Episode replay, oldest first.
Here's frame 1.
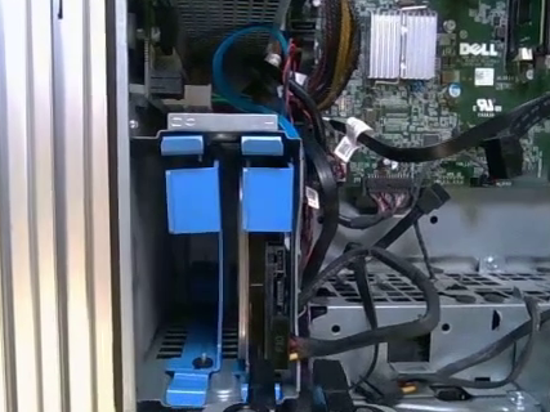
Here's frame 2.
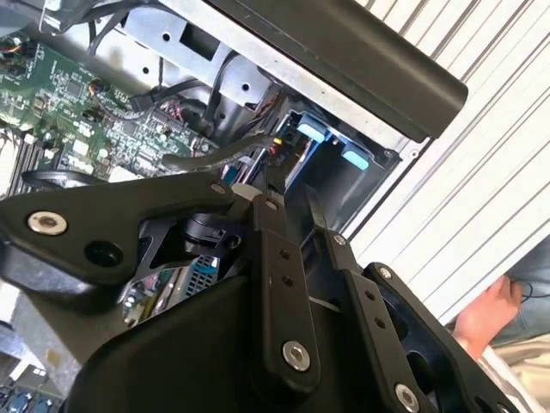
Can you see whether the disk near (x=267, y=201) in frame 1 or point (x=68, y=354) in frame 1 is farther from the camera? Point (x=68, y=354) in frame 1
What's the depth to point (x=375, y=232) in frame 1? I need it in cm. Roughly 35.7 centimeters
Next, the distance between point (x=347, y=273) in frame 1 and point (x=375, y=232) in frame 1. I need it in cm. Roughly 3.5 centimeters
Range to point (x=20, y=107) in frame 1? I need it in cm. Roughly 34.4 centimeters
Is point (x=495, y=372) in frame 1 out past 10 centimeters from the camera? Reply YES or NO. YES
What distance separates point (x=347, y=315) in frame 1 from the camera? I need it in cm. Roughly 27.2 centimeters
